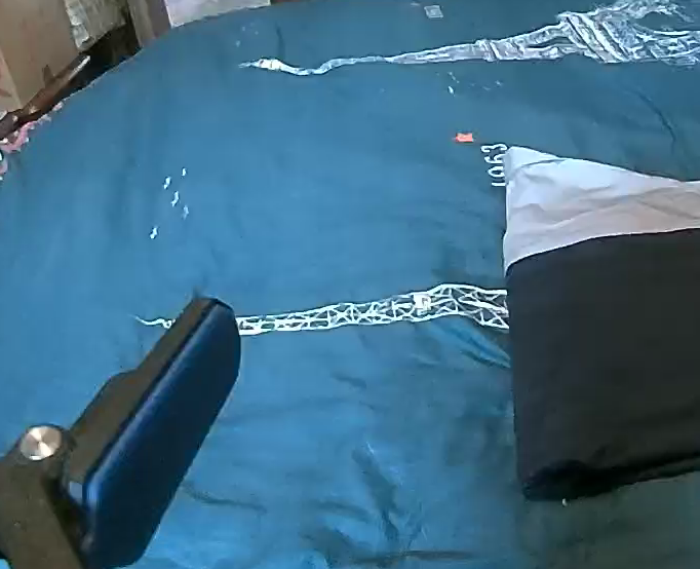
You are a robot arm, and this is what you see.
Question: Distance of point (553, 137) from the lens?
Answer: 68.3 centimetres

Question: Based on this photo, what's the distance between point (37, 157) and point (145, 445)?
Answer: 88.5 centimetres

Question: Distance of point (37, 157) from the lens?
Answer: 83.7 centimetres

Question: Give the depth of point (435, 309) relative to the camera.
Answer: 51.7 centimetres

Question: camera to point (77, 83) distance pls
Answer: 177.8 centimetres

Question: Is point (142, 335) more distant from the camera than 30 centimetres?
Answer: Yes

